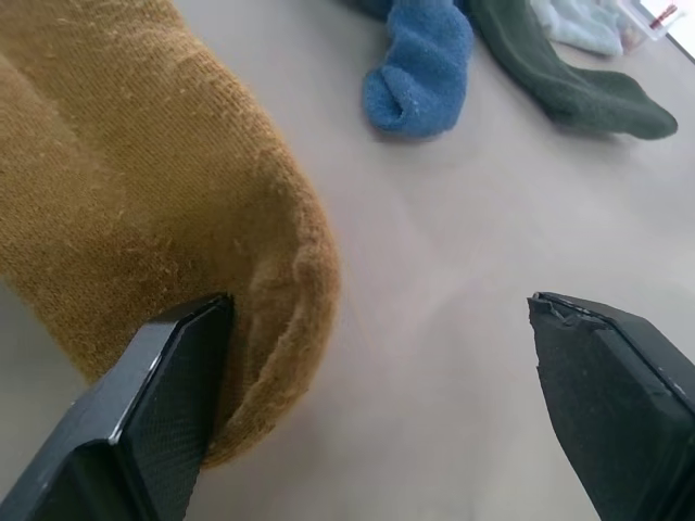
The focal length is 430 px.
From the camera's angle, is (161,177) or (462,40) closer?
(161,177)

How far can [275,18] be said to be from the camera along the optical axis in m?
0.175

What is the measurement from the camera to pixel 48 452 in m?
0.055

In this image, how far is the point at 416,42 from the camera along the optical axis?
0.175 meters

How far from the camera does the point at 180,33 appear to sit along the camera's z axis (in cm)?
10.7

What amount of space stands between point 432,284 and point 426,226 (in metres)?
0.025

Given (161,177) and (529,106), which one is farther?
(529,106)

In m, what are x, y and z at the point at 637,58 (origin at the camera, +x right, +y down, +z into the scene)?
(0.279, -0.191, 0.395)

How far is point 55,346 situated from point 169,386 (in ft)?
0.112

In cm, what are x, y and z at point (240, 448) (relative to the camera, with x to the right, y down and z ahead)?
(-1.8, 3.4, 7.9)

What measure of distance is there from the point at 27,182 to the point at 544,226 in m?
0.187

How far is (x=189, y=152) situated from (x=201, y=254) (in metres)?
0.024

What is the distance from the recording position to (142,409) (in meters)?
0.060

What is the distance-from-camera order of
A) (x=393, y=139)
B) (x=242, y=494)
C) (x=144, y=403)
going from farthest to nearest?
(x=393, y=139)
(x=242, y=494)
(x=144, y=403)

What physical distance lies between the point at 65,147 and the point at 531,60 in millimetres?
253

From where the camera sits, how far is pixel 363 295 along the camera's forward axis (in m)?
0.126

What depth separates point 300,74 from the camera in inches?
6.46

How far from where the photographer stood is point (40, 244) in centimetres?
8.8

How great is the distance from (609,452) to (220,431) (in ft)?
0.221

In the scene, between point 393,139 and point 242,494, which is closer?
point 242,494

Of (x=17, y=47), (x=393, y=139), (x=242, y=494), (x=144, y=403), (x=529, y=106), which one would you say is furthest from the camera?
(x=529, y=106)

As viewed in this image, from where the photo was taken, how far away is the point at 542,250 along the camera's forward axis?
181 millimetres

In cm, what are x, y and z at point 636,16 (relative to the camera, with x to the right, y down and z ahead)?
(28.3, -23.3, 40.3)
